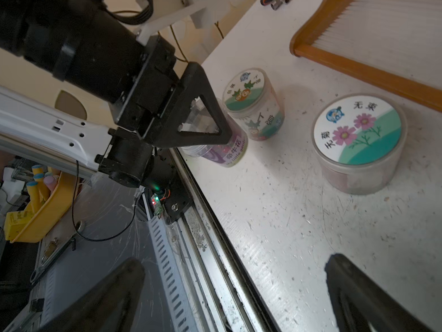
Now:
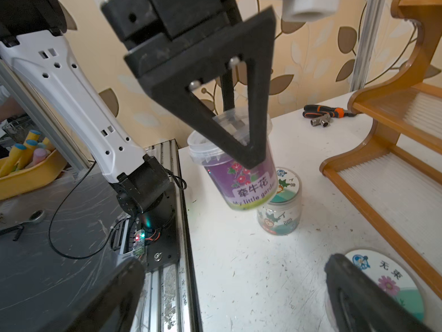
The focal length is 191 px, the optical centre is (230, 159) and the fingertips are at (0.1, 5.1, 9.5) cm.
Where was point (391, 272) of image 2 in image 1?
[366, 107]
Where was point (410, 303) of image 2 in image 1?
[387, 125]
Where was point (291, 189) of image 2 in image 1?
[258, 86]
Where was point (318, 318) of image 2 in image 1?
[320, 186]
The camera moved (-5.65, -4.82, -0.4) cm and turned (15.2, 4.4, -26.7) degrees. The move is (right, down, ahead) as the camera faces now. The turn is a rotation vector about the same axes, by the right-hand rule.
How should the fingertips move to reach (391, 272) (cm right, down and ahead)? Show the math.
In image 1: (366, 107)
Lens distortion: small, but non-square pixels can throw off triangulation
Depth by eye ≈ 21.0 cm
Right of the camera ≈ 17.8 cm
Down from the camera ≈ 11.6 cm
From the fingertips = (right, down, depth) - fingertips = (17.8, 11.6, 21.0) - (0.1, 5.1, 9.5) = (17.7, 6.5, 11.5) cm
If I closed now, would that point be between the fingertips? no
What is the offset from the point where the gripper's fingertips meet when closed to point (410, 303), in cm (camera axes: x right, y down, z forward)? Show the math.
In image 1: (387, 125)
Lens distortion: small, but non-square pixels can throw off triangulation
Depth by eye ≈ 18.9 cm
Right of the camera ≈ 17.9 cm
Down from the camera ≈ 13.4 cm
From the fingertips = (right, down, depth) - fingertips = (17.9, 13.4, 18.9) - (0.1, 5.1, 9.5) = (17.8, 8.3, 9.4) cm
If I closed now, would that point be between the fingertips? no
